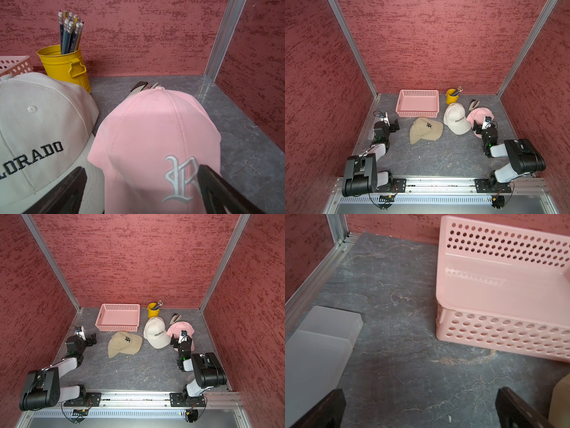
Teleop check — nudging the hand 5 in forward, would it still be short of the translucent box at pixel (298, 361)? True or false? Answer: False
Is the pointing axis of your fingers within 2 in of the translucent box at pixel (298, 361)? True or false? Answer: False
